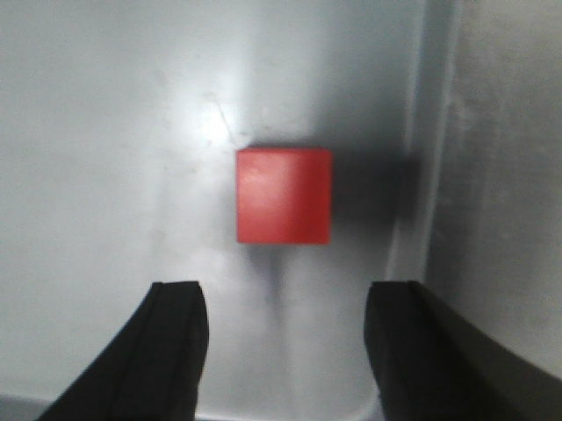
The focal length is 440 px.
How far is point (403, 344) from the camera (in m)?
0.090
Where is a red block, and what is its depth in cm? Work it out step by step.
Pixel: (284, 184)
Edges: (284, 148), (284, 243)
Span in the image = 243 - 148 = 95 px
Real span ≈ 3.6 cm
Depth = focal length · real span / span in the image = 440 · 3.6 / 95 = 16.7 cm
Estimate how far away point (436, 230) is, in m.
0.193
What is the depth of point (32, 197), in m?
0.201
